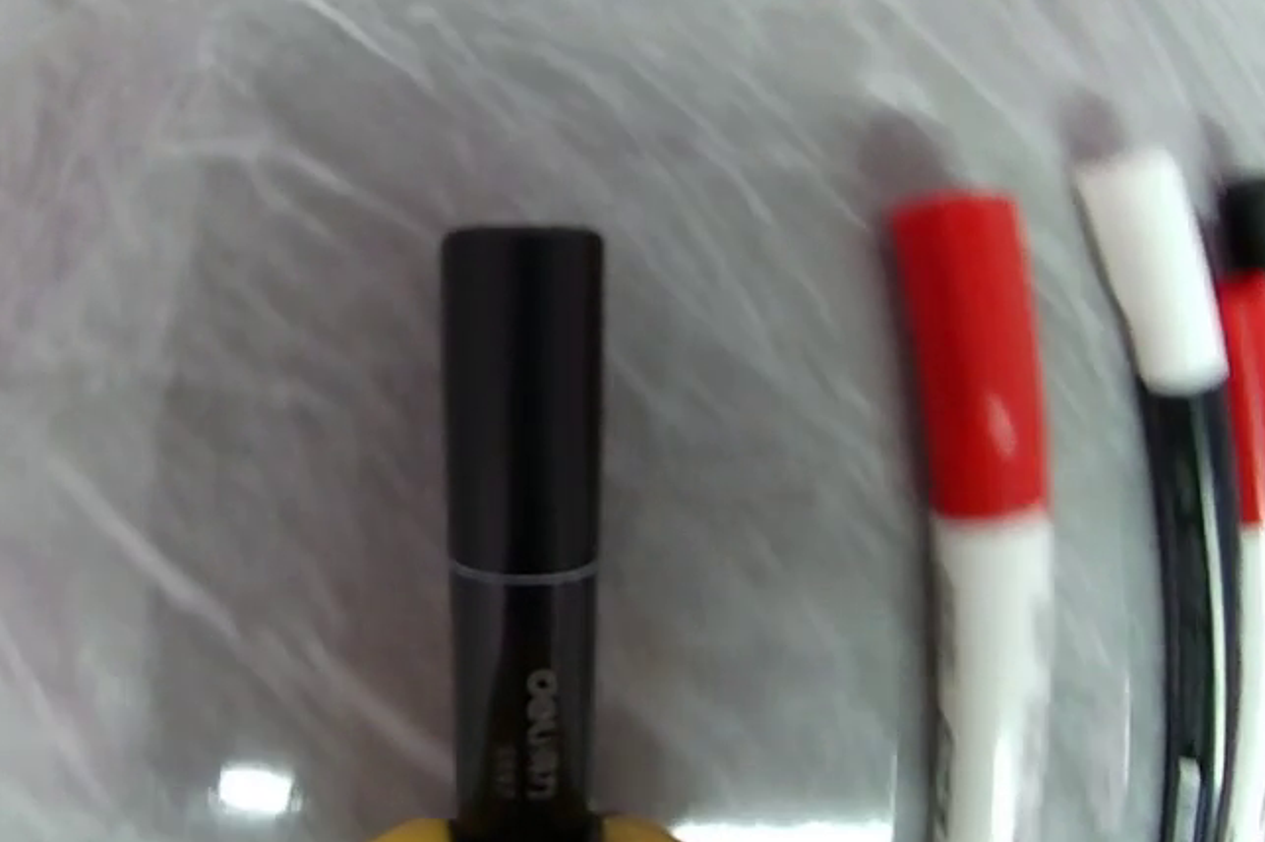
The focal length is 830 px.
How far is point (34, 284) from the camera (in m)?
0.088
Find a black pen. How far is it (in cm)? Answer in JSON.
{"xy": [520, 286], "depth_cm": 6.7}
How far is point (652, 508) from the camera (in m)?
0.095
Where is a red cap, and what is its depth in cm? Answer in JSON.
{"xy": [957, 240], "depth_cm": 7.8}
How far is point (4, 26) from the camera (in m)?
0.083
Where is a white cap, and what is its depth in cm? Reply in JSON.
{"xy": [1132, 193], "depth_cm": 8.2}
